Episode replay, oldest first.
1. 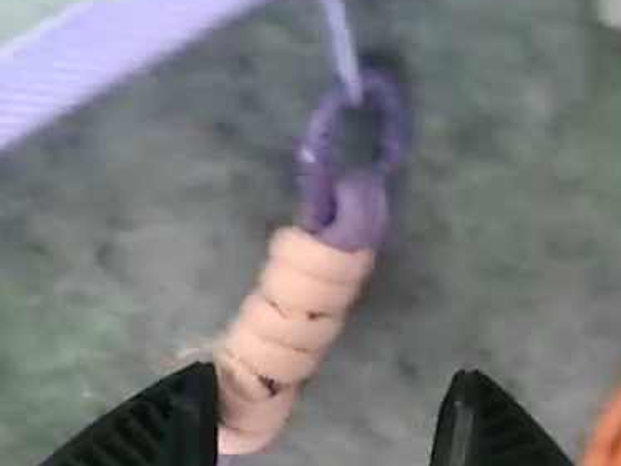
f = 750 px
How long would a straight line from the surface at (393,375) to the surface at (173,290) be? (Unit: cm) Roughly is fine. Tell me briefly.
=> About 4 centimeters, straight-line.
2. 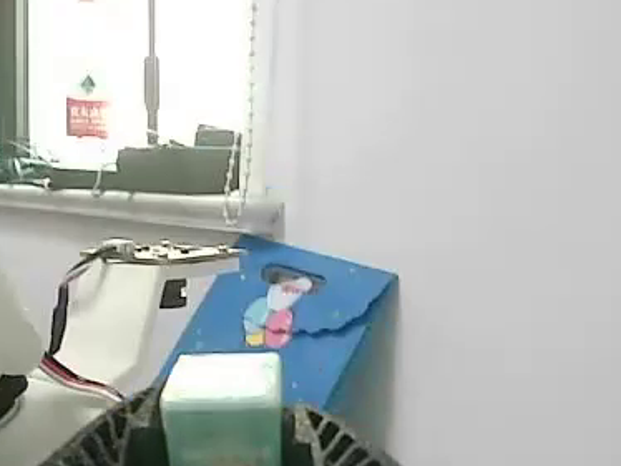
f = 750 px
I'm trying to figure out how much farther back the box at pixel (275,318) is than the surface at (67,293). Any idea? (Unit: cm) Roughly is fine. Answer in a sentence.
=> The box at pixel (275,318) is 40 centimeters farther back.
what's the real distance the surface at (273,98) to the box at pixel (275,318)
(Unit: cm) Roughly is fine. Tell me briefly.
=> Approximately 22 centimeters.
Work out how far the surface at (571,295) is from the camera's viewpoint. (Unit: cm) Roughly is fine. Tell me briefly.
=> 51 centimeters from the camera.
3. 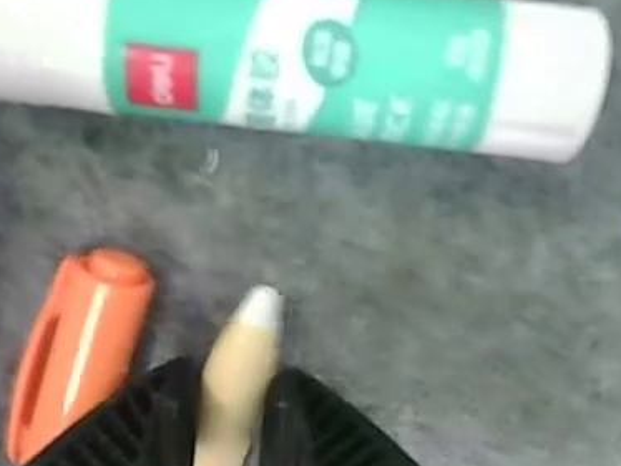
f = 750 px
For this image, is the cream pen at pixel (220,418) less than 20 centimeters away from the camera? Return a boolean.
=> true
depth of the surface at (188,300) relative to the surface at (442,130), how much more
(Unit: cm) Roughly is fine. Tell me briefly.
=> Looks like 2 centimeters.
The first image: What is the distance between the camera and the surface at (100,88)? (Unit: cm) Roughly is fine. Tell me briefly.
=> About 12 centimeters.
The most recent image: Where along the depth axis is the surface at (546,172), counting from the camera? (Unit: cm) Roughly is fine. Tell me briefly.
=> About 11 centimeters.
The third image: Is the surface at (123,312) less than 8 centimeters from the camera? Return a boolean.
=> false
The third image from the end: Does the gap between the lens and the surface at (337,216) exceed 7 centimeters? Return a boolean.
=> true
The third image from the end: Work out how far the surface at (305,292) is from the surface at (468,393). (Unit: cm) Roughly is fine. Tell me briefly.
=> Best guess: 3 centimeters.
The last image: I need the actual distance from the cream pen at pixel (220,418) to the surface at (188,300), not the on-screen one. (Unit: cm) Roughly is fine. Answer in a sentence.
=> The distance is about 2 centimeters.
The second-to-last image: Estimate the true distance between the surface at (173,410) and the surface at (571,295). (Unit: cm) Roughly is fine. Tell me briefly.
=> About 44 centimeters apart.
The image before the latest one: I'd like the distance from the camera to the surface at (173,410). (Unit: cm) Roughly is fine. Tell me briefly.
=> Around 11 centimeters.
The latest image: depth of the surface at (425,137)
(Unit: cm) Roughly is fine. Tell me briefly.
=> Roughly 10 centimeters from the viewpoint.
